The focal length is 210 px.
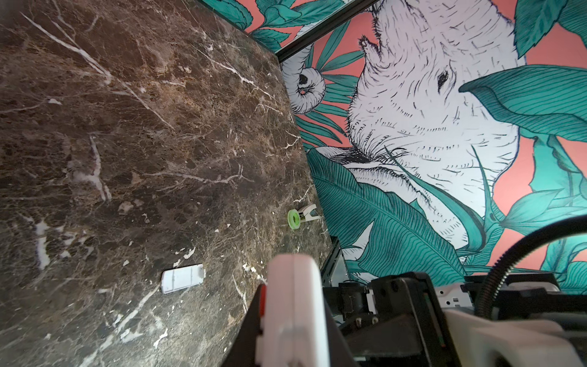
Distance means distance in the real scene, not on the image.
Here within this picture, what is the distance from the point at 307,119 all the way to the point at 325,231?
0.419 metres

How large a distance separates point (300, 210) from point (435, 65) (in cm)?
58.9

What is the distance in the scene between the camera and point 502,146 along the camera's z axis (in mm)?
589

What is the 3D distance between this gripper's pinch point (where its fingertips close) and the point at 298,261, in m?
0.048

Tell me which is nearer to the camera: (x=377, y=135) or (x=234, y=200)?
(x=234, y=200)

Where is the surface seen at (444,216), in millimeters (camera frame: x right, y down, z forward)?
(521, 124, 681)

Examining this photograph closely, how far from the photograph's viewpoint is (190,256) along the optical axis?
301 mm

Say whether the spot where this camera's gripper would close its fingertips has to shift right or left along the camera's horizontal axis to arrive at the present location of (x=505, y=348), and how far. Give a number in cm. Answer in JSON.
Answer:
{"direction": "right", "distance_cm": 9.1}

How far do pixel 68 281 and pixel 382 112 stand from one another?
2.653 ft

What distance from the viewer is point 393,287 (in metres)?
0.159

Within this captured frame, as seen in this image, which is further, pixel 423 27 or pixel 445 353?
pixel 423 27

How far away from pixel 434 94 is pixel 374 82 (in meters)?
0.186

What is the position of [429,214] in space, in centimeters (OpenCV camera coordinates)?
(48.5, 12.0, 70.0)

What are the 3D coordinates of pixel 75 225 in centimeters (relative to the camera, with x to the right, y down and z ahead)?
(-21.2, 4.6, 20.6)

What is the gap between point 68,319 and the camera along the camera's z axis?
7.38 inches

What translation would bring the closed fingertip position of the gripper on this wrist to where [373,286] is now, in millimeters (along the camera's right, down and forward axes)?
(79, 42, 92)

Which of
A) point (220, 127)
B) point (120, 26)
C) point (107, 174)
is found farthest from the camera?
point (220, 127)

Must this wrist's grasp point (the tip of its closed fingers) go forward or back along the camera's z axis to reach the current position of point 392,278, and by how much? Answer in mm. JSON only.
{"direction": "forward", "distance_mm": 70}

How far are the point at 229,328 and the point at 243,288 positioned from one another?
0.190 ft

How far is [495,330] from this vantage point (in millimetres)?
92

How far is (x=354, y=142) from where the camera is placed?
2.536ft

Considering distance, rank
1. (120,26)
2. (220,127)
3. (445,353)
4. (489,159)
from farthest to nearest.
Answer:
1. (489,159)
2. (220,127)
3. (120,26)
4. (445,353)

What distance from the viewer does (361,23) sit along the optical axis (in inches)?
27.77

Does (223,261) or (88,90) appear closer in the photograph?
(88,90)

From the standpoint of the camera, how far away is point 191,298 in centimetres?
28.7

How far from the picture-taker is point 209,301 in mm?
310

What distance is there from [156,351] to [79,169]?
0.209 m
